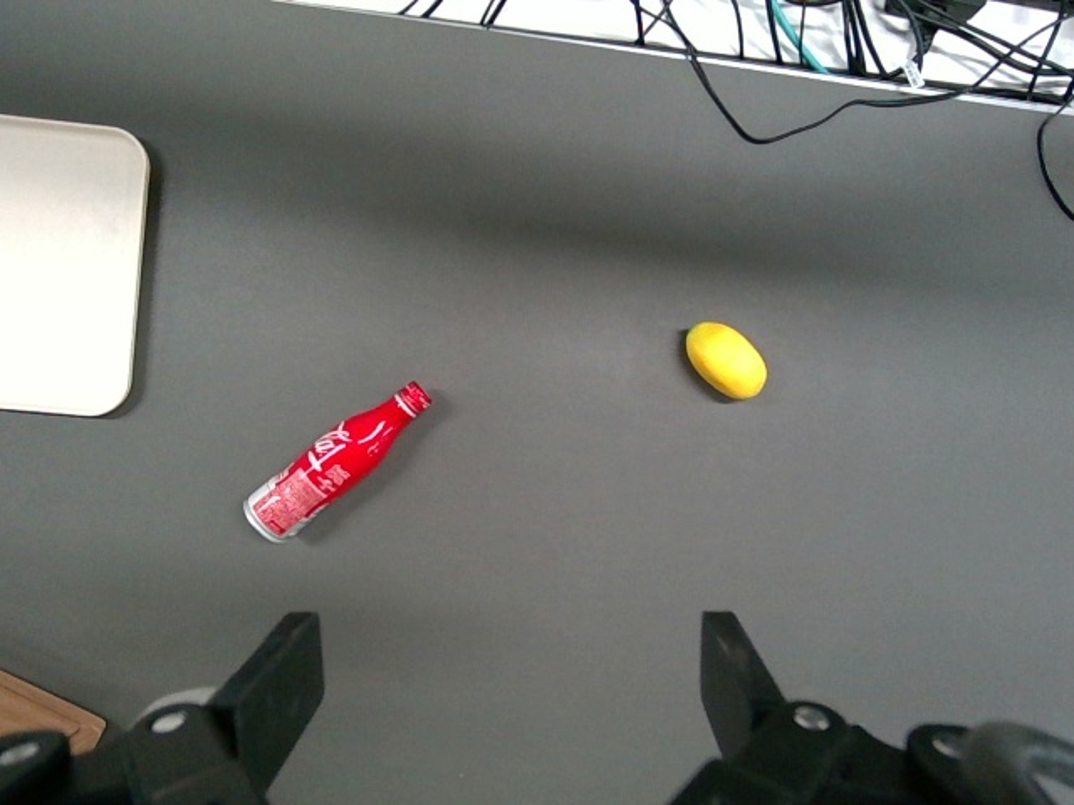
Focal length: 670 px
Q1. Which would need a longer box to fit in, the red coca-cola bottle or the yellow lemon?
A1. The red coca-cola bottle

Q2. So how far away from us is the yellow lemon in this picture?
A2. 57.9 cm

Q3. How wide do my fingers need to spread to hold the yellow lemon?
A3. 4.9 cm

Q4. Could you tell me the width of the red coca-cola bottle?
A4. 4.8 cm

